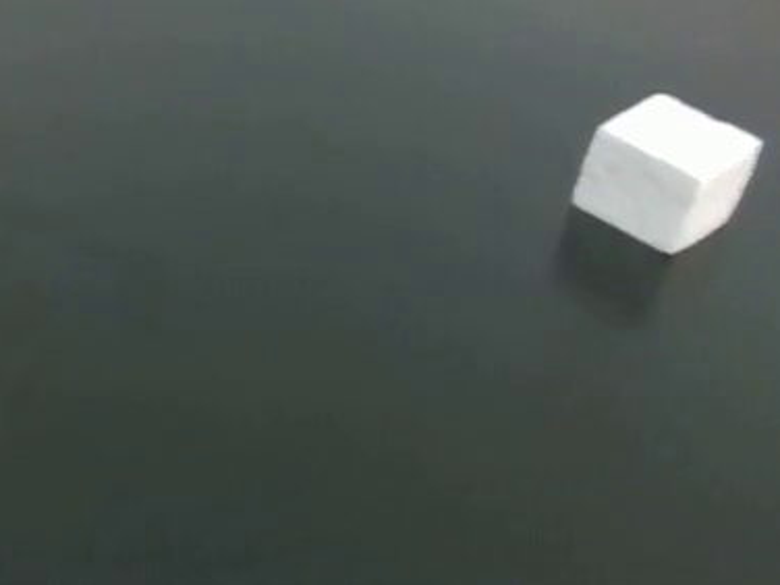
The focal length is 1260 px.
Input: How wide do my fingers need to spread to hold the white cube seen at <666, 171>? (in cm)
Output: 4.8 cm
